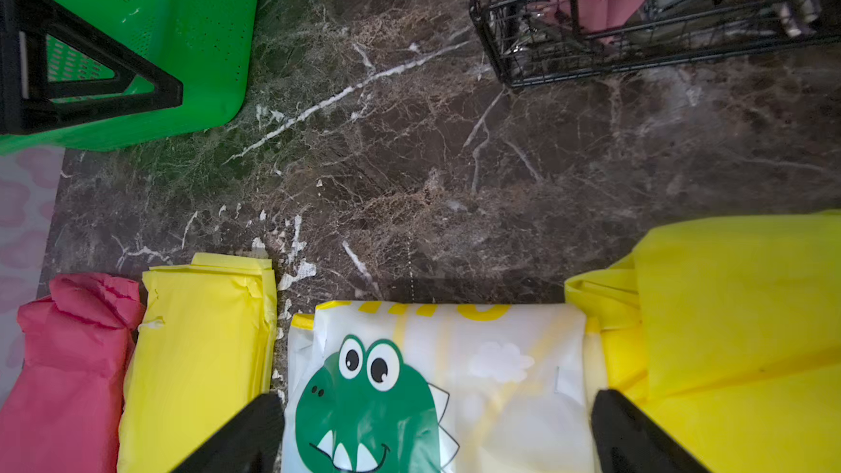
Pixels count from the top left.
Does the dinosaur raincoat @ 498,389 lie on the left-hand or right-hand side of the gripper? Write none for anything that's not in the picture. right
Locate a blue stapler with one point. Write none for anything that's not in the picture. none
